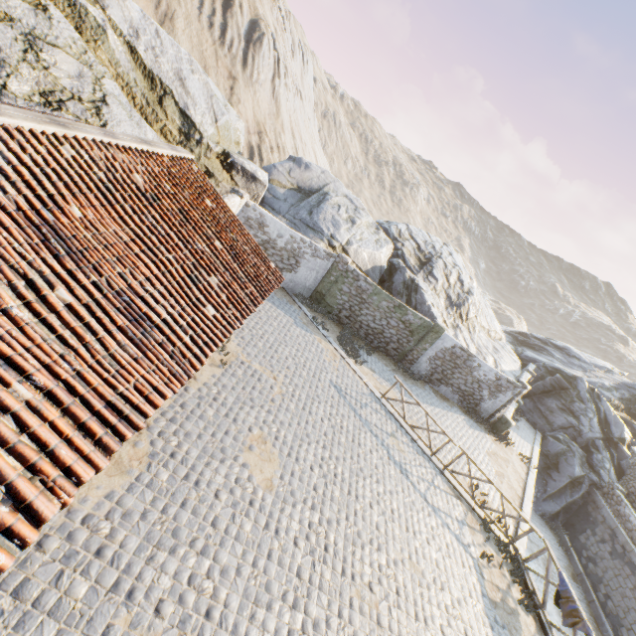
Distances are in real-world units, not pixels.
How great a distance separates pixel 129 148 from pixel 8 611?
300 inches

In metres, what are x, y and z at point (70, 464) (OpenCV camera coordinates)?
(-2.25, 1.33, 2.88)

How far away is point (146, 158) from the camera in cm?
688

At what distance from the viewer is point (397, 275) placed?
65.5 feet

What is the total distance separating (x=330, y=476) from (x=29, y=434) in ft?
24.7

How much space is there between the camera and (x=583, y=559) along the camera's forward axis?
723 inches

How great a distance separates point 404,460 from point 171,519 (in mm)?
8159

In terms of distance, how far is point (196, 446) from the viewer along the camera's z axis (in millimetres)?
7277

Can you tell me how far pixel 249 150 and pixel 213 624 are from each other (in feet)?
113

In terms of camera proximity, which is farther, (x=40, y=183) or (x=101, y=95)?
(x=101, y=95)

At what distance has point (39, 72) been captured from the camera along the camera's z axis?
9180 millimetres

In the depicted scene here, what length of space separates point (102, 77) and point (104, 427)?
508 inches

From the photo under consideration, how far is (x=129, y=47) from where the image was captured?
1202 centimetres

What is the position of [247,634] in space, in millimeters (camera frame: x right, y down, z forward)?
(-1152, 5206, 5230)

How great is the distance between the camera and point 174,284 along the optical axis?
211 inches

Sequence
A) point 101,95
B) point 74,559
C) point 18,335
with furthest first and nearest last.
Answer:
point 101,95 > point 74,559 > point 18,335

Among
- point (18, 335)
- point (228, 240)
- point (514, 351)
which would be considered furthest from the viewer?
point (514, 351)

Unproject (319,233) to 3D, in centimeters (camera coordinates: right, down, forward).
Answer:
(8, -468, 1750)

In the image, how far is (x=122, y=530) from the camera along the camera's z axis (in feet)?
17.6

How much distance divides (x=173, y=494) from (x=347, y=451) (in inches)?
213

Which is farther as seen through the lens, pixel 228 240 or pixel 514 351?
pixel 514 351

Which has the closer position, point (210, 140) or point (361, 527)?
point (361, 527)

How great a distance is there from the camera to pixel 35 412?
293cm
